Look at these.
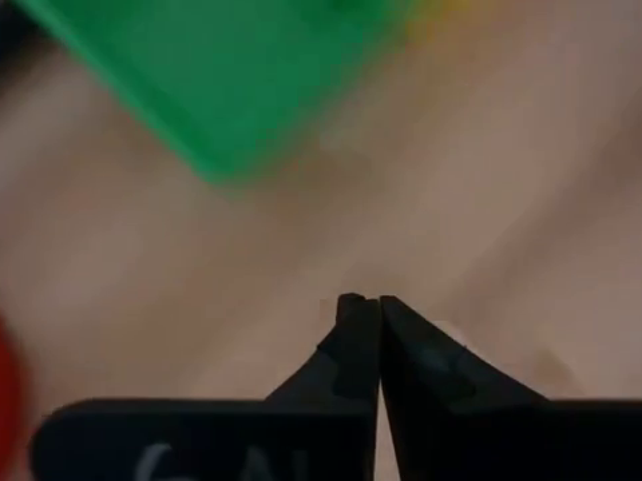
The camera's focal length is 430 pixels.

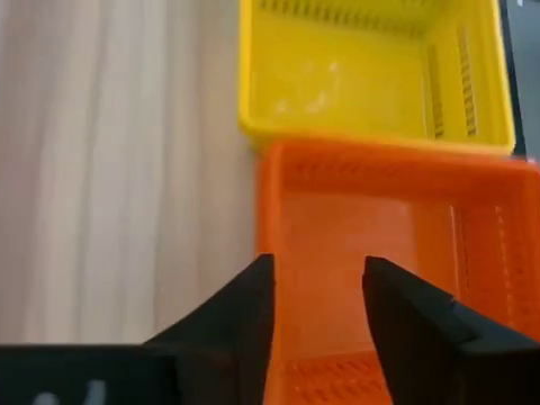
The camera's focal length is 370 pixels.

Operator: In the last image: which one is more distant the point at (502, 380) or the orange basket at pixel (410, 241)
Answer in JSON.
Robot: {"estimate": "orange basket at pixel (410, 241)"}
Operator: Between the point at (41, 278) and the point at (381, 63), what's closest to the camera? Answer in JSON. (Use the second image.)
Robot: {"estimate": "point at (41, 278)"}
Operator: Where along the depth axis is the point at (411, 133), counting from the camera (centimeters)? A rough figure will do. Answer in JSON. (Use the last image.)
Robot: {"estimate_cm": 26}
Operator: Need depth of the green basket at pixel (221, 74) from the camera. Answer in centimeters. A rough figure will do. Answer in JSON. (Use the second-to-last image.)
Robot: {"estimate_cm": 22}
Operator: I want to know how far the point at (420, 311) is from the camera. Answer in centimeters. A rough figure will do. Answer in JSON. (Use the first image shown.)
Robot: {"estimate_cm": 22}
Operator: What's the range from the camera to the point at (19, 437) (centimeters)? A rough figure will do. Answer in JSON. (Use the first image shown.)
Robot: {"estimate_cm": 21}
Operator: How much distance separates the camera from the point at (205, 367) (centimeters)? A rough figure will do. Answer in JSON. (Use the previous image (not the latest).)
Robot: {"estimate_cm": 22}
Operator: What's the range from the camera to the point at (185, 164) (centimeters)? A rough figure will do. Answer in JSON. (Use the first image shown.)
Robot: {"estimate_cm": 23}
